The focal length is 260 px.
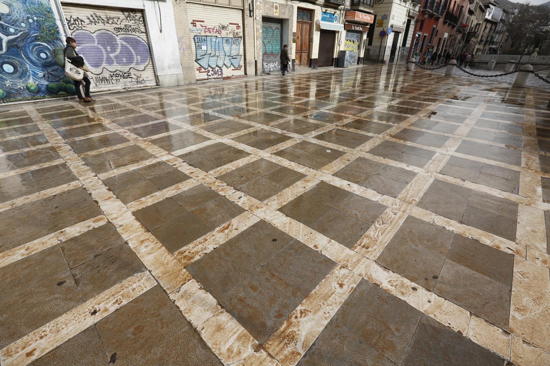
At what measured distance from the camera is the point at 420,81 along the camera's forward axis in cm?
1475

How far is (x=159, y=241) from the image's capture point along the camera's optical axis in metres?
2.80

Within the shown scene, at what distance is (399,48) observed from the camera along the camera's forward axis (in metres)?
28.3

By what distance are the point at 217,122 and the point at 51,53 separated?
7367 millimetres

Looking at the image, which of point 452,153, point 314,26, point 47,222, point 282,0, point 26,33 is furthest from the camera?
point 314,26

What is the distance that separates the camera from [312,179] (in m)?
4.02

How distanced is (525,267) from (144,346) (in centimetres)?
336

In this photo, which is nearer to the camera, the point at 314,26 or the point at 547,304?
the point at 547,304

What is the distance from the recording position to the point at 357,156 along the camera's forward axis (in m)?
4.88

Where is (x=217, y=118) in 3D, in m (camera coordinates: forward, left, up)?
(7.13, 1.55, 1.75)

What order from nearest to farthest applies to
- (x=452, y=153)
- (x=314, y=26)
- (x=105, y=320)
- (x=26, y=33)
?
(x=105, y=320)
(x=452, y=153)
(x=26, y=33)
(x=314, y=26)

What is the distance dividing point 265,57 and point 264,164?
1432cm

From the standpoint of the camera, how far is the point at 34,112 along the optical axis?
7844 mm

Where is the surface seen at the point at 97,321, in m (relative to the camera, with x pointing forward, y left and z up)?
(1.99, 1.34, -1.05)

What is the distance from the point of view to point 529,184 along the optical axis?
397 cm

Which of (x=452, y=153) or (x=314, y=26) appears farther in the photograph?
(x=314, y=26)

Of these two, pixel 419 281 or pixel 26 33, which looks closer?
pixel 419 281

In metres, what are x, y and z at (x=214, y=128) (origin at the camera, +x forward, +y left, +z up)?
(6.32, 1.46, 1.32)

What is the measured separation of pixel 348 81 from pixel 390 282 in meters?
14.2

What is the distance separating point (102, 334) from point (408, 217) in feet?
10.5

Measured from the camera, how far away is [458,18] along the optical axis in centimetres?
3997

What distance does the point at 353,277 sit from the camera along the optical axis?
2377 mm

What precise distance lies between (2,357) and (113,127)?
577 centimetres
